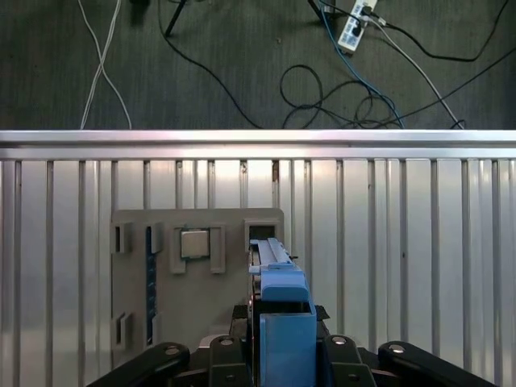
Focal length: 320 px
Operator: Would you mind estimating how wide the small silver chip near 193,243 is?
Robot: Something like 3.2 centimeters.
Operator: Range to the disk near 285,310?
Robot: It's 12.5 centimeters away.
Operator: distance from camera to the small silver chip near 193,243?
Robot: Looks like 37.7 centimeters.
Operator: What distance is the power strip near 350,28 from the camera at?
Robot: Depth: 122.5 centimeters.
